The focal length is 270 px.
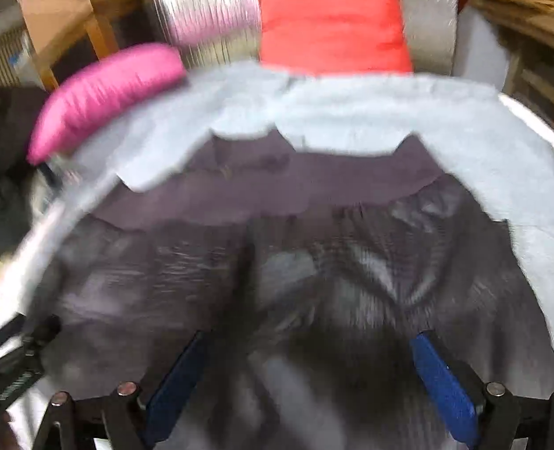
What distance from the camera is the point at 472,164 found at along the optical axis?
1.031 ft

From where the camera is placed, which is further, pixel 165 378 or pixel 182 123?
pixel 182 123

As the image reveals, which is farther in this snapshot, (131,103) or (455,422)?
(131,103)

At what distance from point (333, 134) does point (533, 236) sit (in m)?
0.324

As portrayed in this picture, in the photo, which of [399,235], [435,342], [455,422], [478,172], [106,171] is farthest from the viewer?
[106,171]

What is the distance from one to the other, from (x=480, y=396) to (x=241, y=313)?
157mm

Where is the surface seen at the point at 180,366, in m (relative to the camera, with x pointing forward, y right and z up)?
(0.079, -0.034, -0.046)

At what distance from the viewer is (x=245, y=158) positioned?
0.356m

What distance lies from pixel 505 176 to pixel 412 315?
0.998 feet

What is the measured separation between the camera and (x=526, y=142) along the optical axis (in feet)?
1.069

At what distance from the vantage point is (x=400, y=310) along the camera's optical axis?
0.163 m

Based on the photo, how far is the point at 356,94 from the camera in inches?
19.20

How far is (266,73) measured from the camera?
0.548 m

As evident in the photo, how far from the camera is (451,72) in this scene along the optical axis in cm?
63.2

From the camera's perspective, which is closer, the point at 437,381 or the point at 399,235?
the point at 437,381

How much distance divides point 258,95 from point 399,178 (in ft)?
1.245

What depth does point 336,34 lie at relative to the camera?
577 mm

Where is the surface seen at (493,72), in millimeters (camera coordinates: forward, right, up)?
(567, 664, 522)

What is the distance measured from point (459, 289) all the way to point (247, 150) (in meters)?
0.305

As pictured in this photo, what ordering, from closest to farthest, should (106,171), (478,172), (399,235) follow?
(399,235) < (478,172) < (106,171)

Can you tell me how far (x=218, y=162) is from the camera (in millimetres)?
365

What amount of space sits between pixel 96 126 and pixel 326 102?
18.99 inches

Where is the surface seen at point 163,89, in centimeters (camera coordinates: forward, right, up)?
(53.1, -26.3, 31.1)
